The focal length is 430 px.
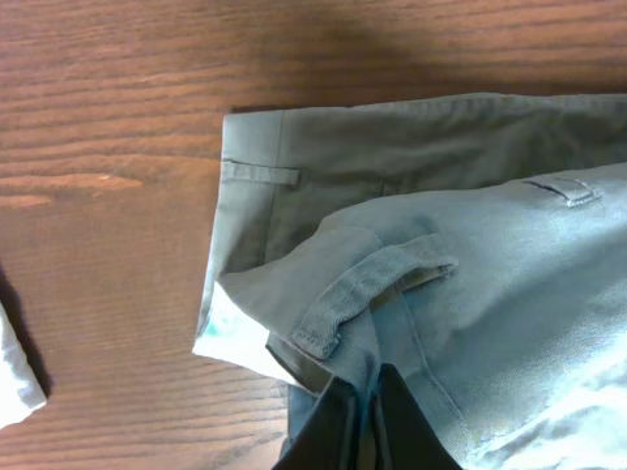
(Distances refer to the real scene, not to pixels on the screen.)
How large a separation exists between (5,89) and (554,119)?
0.365m

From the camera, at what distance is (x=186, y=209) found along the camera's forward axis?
29.3 centimetres

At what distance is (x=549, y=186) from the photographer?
21.3cm

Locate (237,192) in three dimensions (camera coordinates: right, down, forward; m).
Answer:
(-0.050, -0.028, 0.287)

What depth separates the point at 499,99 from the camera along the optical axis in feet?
0.893

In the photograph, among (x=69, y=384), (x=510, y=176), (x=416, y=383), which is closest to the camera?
(x=416, y=383)

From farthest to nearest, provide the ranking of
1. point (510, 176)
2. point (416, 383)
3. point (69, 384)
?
point (69, 384) → point (510, 176) → point (416, 383)

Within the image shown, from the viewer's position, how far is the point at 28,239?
0.301 m

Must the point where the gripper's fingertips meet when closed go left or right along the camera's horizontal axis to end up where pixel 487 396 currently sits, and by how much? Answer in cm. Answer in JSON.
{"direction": "right", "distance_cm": 7.5}

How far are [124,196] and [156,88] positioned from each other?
75 millimetres

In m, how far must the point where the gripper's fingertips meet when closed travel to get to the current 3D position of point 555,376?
0.154

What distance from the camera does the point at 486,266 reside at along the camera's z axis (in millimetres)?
205

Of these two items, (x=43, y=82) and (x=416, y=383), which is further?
(x=43, y=82)

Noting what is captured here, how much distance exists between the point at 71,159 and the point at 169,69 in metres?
0.089

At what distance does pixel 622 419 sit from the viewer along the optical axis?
23.1 cm

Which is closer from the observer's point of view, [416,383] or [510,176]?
[416,383]

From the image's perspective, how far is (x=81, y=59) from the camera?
0.297 meters

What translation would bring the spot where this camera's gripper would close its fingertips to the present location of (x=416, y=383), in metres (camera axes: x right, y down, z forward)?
(0.039, 0.036, 0.100)

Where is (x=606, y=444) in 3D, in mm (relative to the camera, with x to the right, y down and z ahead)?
(176, 126, 235)

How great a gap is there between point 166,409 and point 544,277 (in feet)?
0.834

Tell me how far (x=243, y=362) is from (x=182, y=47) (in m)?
0.213

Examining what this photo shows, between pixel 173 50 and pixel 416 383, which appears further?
pixel 173 50

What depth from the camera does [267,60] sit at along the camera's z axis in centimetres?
28.8

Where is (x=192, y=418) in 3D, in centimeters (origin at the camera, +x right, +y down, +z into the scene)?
(-8.1, 12.5, 29.6)

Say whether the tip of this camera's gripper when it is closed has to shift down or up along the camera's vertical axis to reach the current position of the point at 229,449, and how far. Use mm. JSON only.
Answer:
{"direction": "down", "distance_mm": 113}

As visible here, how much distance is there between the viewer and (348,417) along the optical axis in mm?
70
